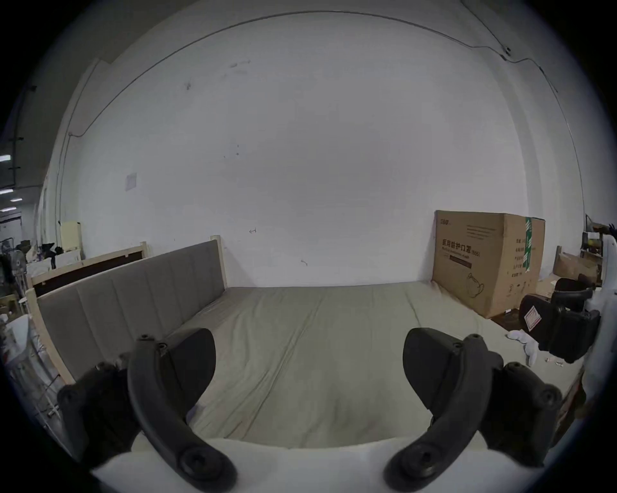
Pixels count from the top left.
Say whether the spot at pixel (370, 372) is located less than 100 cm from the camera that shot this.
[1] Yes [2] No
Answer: 1
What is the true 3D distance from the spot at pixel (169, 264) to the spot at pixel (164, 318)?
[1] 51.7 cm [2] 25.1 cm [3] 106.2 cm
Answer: 2
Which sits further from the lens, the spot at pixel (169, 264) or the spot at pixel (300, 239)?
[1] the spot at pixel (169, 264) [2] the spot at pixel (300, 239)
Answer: 2
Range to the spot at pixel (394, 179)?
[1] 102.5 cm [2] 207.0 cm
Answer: 1
